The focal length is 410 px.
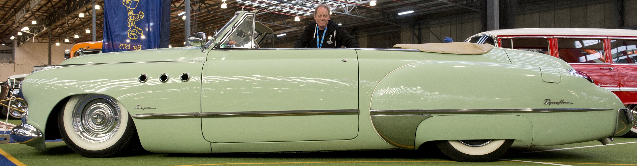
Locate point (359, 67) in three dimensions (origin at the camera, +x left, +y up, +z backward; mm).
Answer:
(-288, 106, -2838)

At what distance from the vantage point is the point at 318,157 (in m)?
3.04

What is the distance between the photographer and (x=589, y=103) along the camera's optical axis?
2.79m

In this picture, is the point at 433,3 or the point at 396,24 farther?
the point at 396,24

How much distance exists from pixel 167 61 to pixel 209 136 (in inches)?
25.0

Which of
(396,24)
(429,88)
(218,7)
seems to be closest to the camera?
(429,88)

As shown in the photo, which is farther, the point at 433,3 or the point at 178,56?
the point at 433,3

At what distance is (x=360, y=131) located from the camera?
9.21 feet

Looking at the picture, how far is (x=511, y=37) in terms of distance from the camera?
5.42 m

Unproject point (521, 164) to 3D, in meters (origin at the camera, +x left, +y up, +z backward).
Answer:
(-1.42, -0.57, -2.85)

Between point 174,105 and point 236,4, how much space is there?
1536 cm

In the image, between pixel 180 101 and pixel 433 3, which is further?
pixel 433 3

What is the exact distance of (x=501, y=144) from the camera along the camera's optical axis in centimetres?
290

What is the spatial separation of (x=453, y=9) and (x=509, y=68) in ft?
58.1

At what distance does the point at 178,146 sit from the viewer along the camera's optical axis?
2889 mm

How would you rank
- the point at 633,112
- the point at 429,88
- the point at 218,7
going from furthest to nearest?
the point at 218,7 → the point at 633,112 → the point at 429,88

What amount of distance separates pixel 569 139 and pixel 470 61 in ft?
2.80

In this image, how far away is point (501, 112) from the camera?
9.08ft

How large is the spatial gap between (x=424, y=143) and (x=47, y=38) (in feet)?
132

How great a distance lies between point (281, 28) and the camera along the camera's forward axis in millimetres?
4805

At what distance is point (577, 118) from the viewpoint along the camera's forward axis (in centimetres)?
279

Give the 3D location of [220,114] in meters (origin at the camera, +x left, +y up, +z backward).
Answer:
(0.67, -0.22, -2.78)

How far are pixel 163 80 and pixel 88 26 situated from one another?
2830cm
